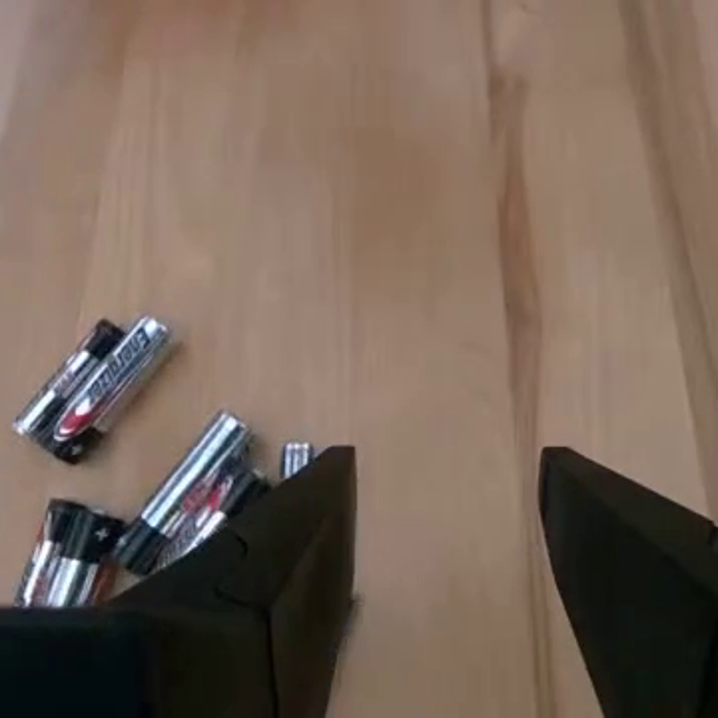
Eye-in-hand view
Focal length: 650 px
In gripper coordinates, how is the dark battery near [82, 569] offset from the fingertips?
Left 9.5 cm; down 5.4 cm; forward 4.6 cm
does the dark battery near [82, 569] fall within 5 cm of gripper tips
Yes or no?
No
